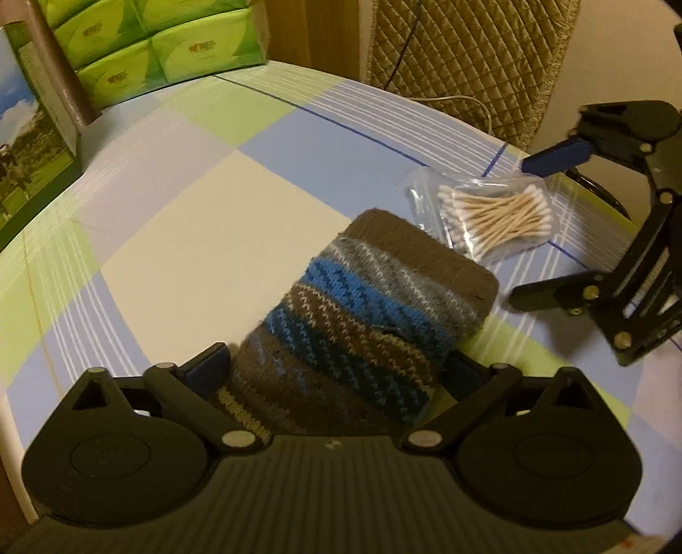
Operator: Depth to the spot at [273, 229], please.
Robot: 19.5 cm
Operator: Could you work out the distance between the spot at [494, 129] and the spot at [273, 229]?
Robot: 60.8 cm
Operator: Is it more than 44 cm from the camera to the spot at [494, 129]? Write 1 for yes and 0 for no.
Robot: 1
